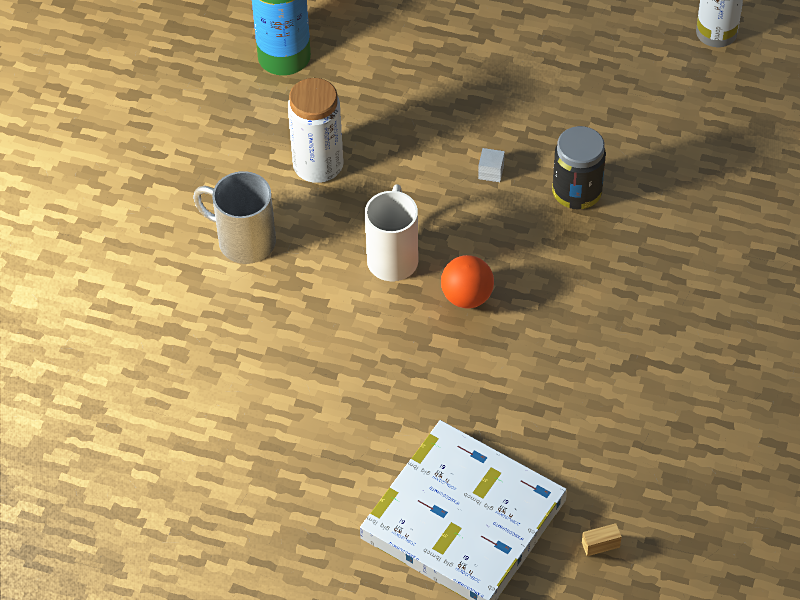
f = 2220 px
What's the depth of the cube near [491, 165] in this frame in m? A rough figure will do. Answer in a sentence. Along the camera's viewing axis, the cube near [491, 165] is 3.0 m out.
Report the depth value at the ball near [467, 281]. Give it in m. A rough figure will do. Answer in a sentence. In camera coordinates, the ball near [467, 281] has a depth of 2.9 m.
distance camera point [555, 251]
Give it in m. A rough figure will do. Answer in a sentence. As far as I can tell, point [555, 251] is 3.0 m from the camera.
Give the depth of the mug near [392, 235] relative to the camera. Give it in m. A rough figure will do. Answer in a sentence. Along the camera's viewing axis, the mug near [392, 235] is 2.9 m out.
